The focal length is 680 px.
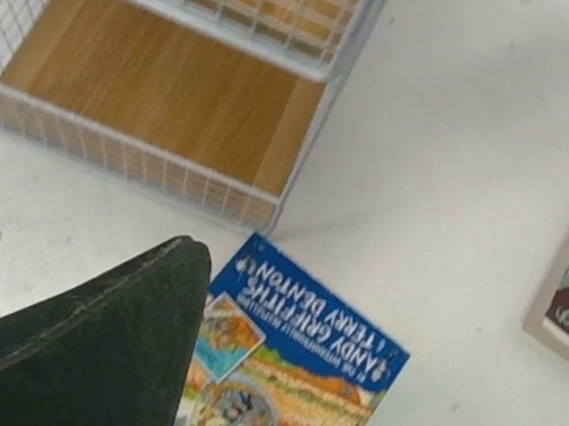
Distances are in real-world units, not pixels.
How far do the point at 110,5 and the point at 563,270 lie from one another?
37.2 centimetres

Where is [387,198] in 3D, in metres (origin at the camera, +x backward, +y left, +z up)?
(-0.493, -0.077, 0.011)

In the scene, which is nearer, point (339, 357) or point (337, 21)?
point (337, 21)

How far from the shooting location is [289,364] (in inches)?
16.84

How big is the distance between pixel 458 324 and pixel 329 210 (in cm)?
12.3

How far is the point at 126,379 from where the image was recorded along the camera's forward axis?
0.12m

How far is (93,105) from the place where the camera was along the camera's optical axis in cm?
46.7

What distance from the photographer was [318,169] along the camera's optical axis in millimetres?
491

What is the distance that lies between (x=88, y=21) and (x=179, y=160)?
0.422ft

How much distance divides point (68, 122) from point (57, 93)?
0.02 metres

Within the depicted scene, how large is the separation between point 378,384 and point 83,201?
22.1 cm

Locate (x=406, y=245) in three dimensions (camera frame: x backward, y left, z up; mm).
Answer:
(-485, -89, -23)

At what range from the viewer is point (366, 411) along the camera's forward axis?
428 millimetres

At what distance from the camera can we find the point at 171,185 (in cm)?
46.3

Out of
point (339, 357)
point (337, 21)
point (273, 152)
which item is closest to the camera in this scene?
point (337, 21)

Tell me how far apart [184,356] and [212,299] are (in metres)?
0.29

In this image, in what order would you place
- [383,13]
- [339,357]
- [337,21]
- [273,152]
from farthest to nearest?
[383,13] → [273,152] → [339,357] → [337,21]

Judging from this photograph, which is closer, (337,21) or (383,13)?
(337,21)

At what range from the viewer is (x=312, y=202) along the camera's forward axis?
484 millimetres

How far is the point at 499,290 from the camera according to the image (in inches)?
19.15

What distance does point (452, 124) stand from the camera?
0.52m

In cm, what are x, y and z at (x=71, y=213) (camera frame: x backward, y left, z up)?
(-45.8, 13.1, 0.0)

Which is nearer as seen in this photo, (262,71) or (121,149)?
(121,149)
